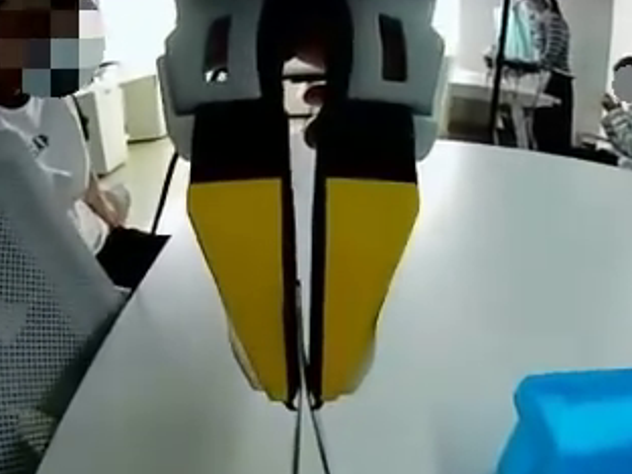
**Question:** Looking at this photo, what's the depth of the spot at (477, 55)? In mm, please.
**Answer:** 3418 mm

**Question:** Say the depth of the spot at (509, 351). In mm, please.
**Answer:** 240 mm

**Question:** Range to the spot at (197, 163)? In mm, please.
**Answer:** 93 mm

**Question:** Is the spot at (331, 363) or is the spot at (108, 310) the farther one from the camera?
**Answer:** The spot at (108, 310)

**Question:** Is it the case that the spot at (59, 274) lies farther from the camera than the spot at (114, 161)?
**Answer:** No

**Question:** If you measured straight from the spot at (59, 274) to the spot at (108, 310) with a ruler, what would you get? In mm, please.
**Answer:** 47 mm

